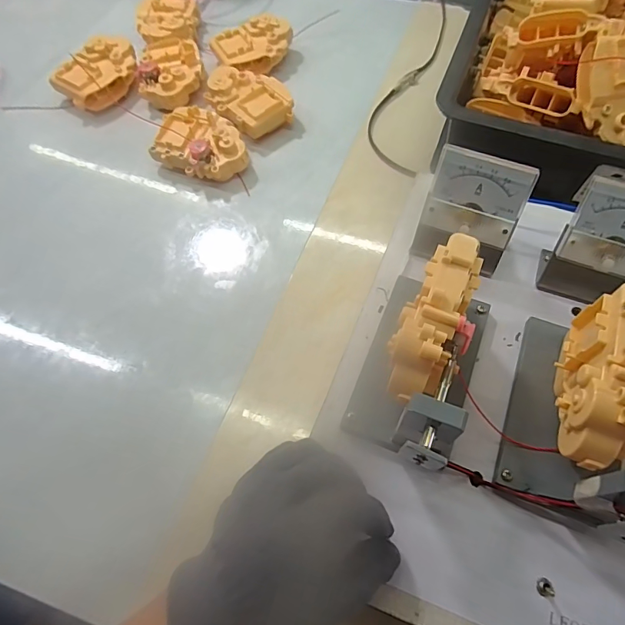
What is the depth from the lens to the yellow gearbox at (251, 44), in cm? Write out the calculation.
Edge pixels: (209, 43), (291, 43)
Real span across the view ~ 10.1 cm
Span in the image = 291 - 209 = 82 px
Focal length ~ 430 px
Depth = focal length * real span / span in the image = 430 * 10.1 / 82 = 53.0 cm
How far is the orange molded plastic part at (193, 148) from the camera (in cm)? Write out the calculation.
Edge pixels: (160, 126), (248, 165)
Real span across the view ~ 10.3 cm
Span in the image = sqrt((248 - 160)**2 + (165 - 126)**2) = 96 px
Depth = focal length * real span / span in the image = 430 * 10.3 / 96 = 46.1 cm
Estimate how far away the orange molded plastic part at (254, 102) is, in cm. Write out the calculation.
Edge pixels: (214, 69), (285, 125)
Real span across the view ~ 10.4 cm
Span in the image = sqrt((285 - 214)**2 + (125 - 69)**2) = 90 px
Depth = focal length * real span / span in the image = 430 * 10.4 / 90 = 49.7 cm
